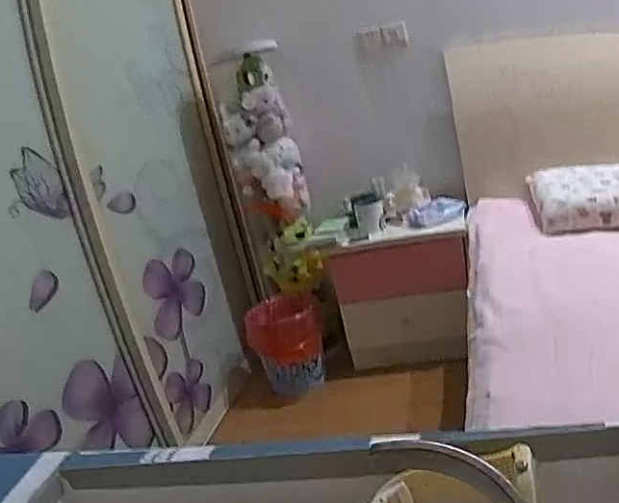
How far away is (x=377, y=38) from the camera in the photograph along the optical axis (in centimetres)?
204.3

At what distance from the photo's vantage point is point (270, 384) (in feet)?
6.637

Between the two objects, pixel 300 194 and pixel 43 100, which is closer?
pixel 43 100

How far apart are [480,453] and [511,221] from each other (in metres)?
1.611

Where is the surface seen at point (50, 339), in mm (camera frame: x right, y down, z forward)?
(-624, 180, 1324)

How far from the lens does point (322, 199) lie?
7.394ft

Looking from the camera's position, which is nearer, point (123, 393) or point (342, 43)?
point (123, 393)

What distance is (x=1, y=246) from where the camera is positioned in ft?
4.038

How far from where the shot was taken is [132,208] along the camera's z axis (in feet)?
5.616

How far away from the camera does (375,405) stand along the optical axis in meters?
1.792

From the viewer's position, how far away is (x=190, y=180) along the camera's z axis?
2074mm

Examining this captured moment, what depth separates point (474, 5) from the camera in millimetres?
1920

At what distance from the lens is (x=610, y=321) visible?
1023 millimetres

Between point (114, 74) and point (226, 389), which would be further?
point (226, 389)

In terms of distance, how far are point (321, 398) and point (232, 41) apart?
1367 mm

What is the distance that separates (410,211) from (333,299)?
1.388 ft

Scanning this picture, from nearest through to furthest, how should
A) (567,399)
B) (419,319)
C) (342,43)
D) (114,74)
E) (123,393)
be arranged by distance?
(567,399) → (123,393) → (114,74) → (419,319) → (342,43)

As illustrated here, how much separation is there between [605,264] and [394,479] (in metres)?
1.243

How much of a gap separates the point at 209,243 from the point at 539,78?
1281 mm

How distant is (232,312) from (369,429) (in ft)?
2.525

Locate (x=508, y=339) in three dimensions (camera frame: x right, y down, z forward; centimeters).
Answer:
(37.2, 15.7, 106.1)

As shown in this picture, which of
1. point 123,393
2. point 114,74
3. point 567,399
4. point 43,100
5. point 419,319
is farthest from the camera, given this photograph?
point 419,319

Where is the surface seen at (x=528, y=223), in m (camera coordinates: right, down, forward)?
(0.648, -0.102, 1.704)
